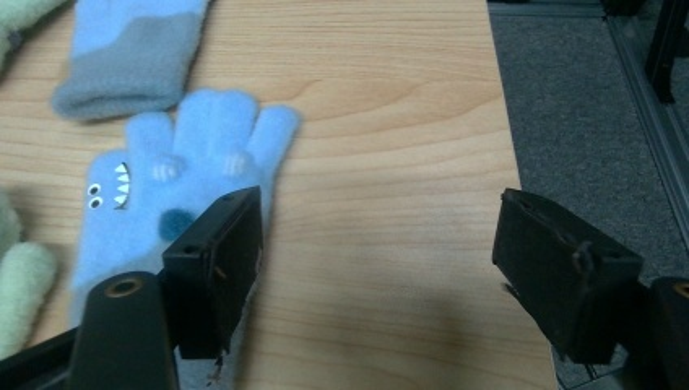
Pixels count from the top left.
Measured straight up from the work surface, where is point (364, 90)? 0.0 cm
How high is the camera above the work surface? 13.1 cm
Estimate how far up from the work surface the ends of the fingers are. 2.8 cm
